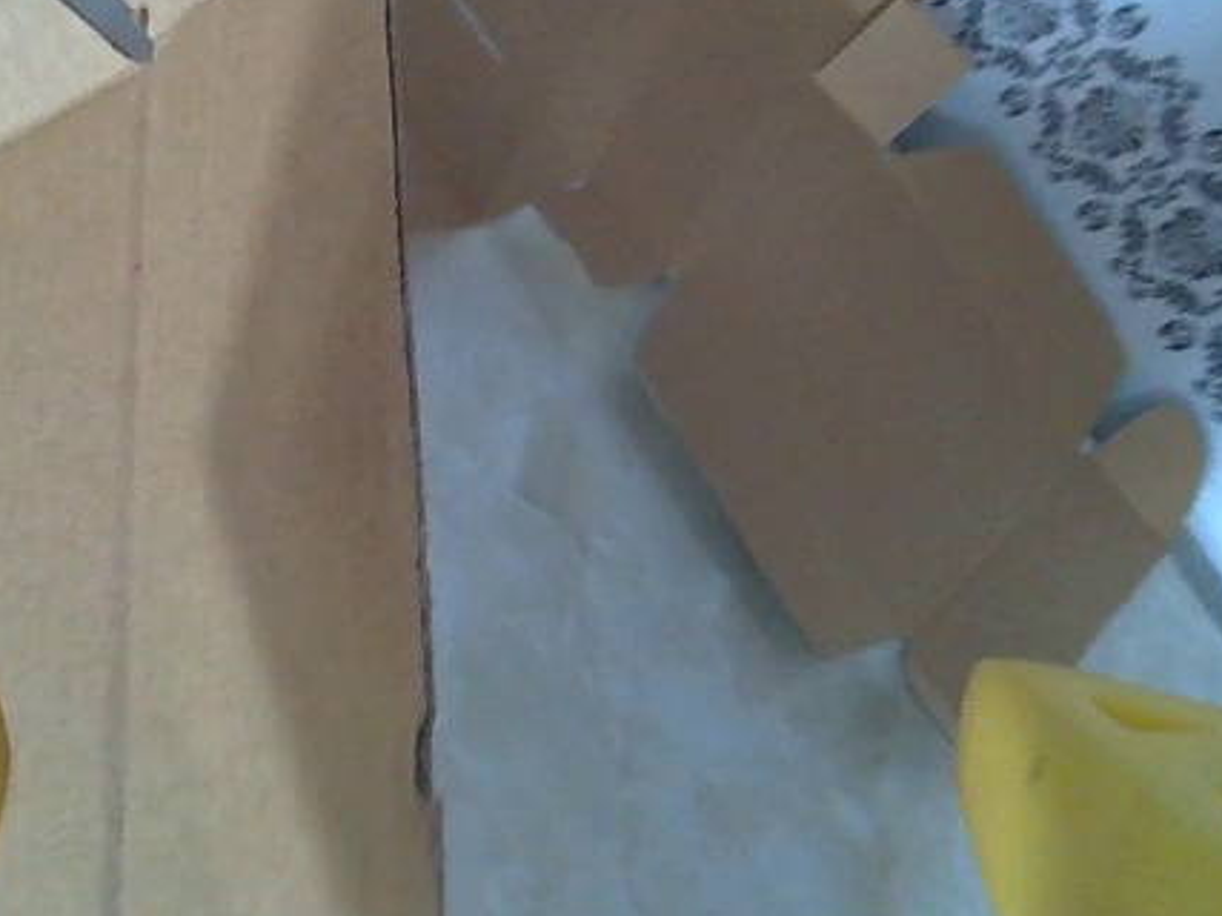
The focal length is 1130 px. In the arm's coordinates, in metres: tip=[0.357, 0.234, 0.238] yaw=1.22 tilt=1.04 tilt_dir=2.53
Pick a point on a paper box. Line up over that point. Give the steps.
Paper box: at (55, 399)
Spot straight below the gripper: (99, 875)
Gap right in the picture ~ -0.037 m
Gap up in the picture ~ 0.044 m
Picture right, in the arm's axes = (cos(yaw), sin(yaw)) = (cos(1.22), sin(1.22)) = (0.344, 0.939)
Picture up, in the arm's axes = (-sin(yaw), cos(yaw)) = (-0.939, 0.344)
Move = gap right * picture right + gap up * picture up = -0.037 * (0.344, 0.939) + 0.044 * (-0.939, 0.344) = (-0.054, -0.020) m
New position = tip + move = (0.357, 0.234) + (-0.054, -0.020) = (0.303, 0.214) m
Distance to move = sqrt((-0.054)**2 + (-0.020)**2) = 0.058 m
Lined up before moving (within 0.02 m)? 0.058 >= 0.02, so no
